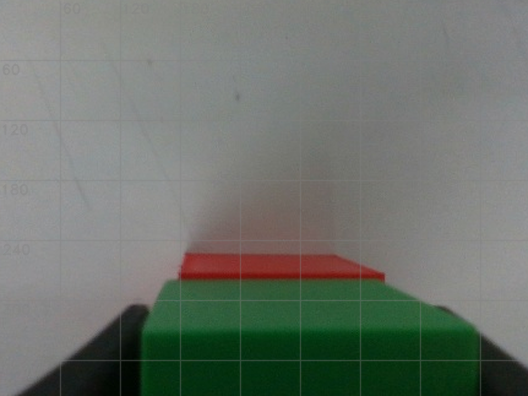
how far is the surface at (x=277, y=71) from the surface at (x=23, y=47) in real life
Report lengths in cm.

About 7.9 centimeters apart.

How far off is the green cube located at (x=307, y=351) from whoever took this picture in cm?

About 8.5 centimeters from the camera.

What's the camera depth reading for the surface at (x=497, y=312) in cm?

Depth: 18.9 centimeters.

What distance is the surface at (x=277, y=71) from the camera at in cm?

Depth: 18.1 centimeters.

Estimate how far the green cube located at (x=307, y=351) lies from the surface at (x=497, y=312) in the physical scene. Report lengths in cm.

12.7 centimeters or so.

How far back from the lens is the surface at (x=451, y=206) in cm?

About 18.8 centimeters from the camera.

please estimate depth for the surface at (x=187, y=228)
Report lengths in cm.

17.4 centimeters, roughly.

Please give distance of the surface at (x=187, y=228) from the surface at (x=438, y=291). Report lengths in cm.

Best guess: 8.5 centimeters.

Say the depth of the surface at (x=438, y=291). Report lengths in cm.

18.6 centimeters.

